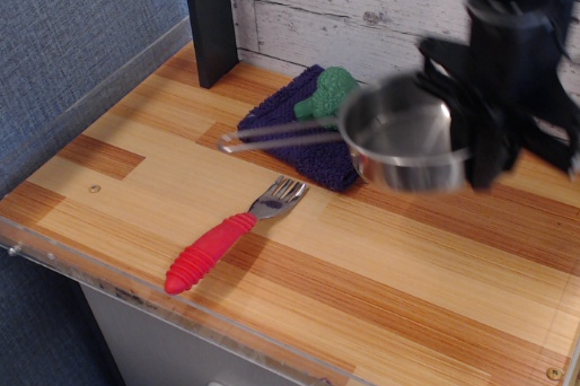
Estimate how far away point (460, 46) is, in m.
0.36
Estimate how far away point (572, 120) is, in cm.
32.2
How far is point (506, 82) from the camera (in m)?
0.33
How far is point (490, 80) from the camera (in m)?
0.33
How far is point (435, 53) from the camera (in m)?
0.36
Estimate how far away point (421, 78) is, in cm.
38.1
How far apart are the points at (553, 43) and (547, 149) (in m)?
0.05
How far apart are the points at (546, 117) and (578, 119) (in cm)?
1.4
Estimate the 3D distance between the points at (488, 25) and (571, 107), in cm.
6.1
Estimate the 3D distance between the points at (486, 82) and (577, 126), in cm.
4.8
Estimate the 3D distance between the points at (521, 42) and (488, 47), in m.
0.02
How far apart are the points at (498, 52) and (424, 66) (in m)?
0.06
